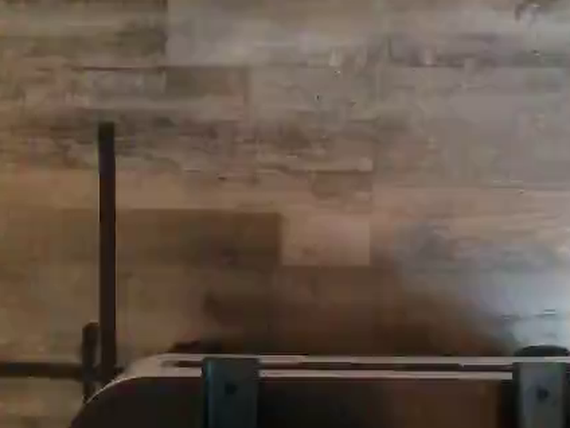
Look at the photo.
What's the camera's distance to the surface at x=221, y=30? Estimated at 0.965 meters.
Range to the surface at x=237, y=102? I'd say 0.965 meters.
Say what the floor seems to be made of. The floor seems to be made of wood or wood-look planks.
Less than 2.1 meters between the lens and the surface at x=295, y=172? yes
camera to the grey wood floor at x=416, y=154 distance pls I'd say 0.951 meters.
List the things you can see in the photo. A plank floor, some thin dark bars on the left, and a dark object with a pale curved rim and two dark brackets along the bottom edge are in view.
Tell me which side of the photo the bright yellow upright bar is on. The upright bar is on the left, but it's dark, not bright yellow.
